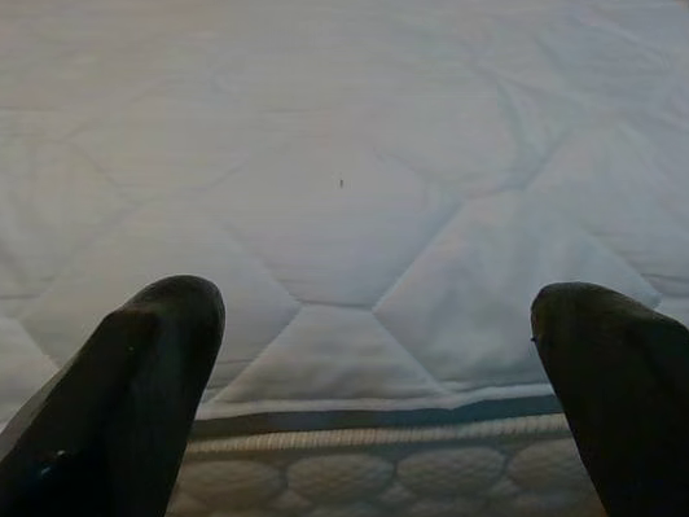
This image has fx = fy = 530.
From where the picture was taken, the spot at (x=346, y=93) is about 14.6 in away.
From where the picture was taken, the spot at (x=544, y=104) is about 13.8 in away.
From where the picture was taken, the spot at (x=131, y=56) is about 16.5 in away.
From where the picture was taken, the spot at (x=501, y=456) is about 12.7 in away.
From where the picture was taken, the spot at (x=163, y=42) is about 17.1 in away.
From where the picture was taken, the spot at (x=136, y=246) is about 11.5 in away.
